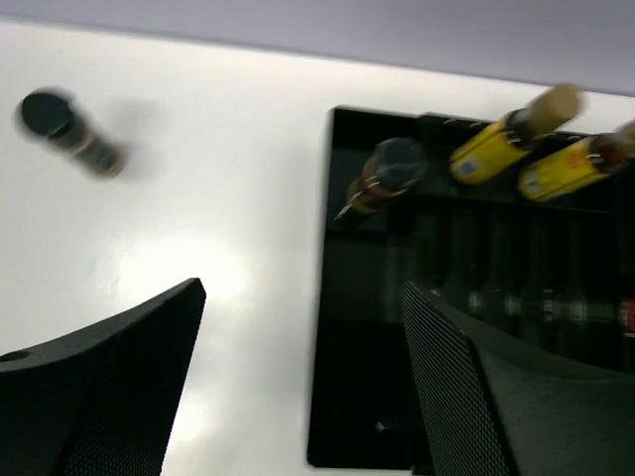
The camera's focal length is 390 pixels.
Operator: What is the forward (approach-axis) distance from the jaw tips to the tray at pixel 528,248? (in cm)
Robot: 17.3 cm
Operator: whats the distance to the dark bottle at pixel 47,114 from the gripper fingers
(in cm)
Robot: 25.7 cm
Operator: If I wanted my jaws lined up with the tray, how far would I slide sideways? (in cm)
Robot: right 22.6 cm
